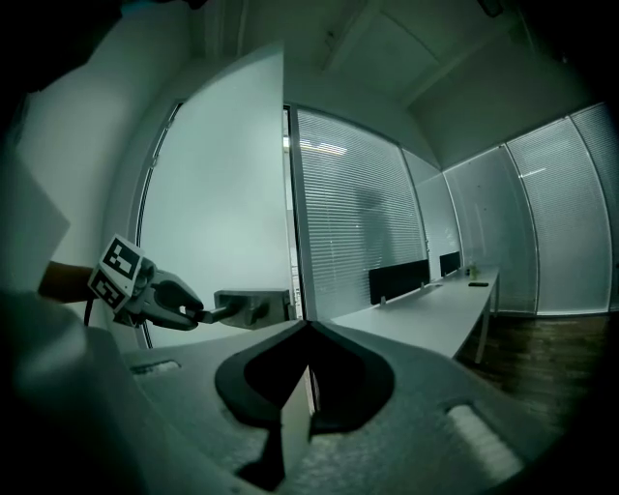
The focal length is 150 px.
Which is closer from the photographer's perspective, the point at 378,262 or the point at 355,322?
the point at 355,322

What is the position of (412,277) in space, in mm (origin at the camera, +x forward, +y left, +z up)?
(1035, -817, -258)

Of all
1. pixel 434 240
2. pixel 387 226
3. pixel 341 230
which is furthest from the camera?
pixel 434 240

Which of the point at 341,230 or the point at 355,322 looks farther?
the point at 341,230

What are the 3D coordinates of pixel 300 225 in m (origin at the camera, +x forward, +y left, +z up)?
(0.779, 0.062, 0.110)

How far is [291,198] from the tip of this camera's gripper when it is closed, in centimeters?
78.7

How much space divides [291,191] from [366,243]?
1.928 feet

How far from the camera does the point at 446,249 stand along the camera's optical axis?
4.585ft

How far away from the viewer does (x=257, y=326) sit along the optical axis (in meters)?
0.21

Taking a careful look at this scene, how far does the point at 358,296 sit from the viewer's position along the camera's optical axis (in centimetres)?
87.9

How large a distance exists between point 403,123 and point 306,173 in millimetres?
2032

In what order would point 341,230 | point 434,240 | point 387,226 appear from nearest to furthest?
1. point 341,230
2. point 387,226
3. point 434,240

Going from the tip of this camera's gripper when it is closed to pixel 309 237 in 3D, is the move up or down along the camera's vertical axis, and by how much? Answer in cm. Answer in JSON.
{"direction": "up", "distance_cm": 10.1}

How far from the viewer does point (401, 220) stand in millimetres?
1142

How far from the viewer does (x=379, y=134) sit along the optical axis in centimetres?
122.6

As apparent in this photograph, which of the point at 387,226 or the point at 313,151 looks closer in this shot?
the point at 313,151

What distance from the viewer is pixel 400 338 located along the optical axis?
18.24 inches

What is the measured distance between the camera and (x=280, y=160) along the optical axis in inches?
31.79

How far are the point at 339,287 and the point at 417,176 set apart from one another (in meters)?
1.57

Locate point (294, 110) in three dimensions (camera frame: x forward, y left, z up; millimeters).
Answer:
(885, 134, 1051)

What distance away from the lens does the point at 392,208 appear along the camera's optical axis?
1117 millimetres

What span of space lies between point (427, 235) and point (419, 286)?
54.6 centimetres

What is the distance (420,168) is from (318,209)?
63.20 inches

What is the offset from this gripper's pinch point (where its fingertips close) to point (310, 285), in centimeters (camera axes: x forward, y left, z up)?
(65.2, -0.3, -15.7)

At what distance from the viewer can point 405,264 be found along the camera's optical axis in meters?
1.02

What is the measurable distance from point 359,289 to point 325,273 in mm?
267

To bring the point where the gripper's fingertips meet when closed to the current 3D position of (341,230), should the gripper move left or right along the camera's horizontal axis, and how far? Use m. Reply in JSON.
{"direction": "right", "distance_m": 0.196}
